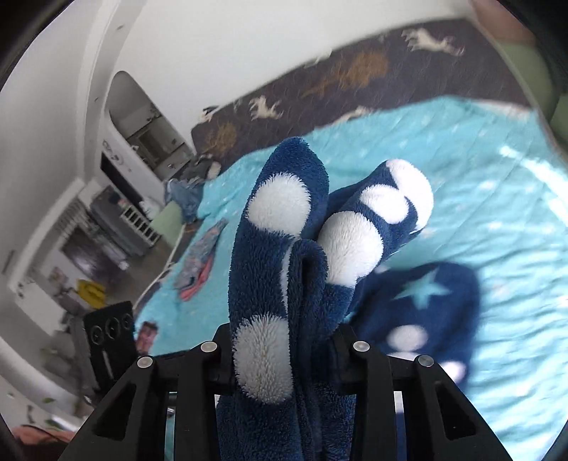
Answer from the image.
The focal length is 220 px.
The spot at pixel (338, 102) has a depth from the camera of 74.7 cm.
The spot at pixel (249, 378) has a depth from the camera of 6.9 cm.
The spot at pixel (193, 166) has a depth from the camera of 121.8 cm.
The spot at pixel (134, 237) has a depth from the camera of 333.2 cm.
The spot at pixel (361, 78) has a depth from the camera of 66.6 cm.
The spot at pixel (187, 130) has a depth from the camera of 146.4 cm.
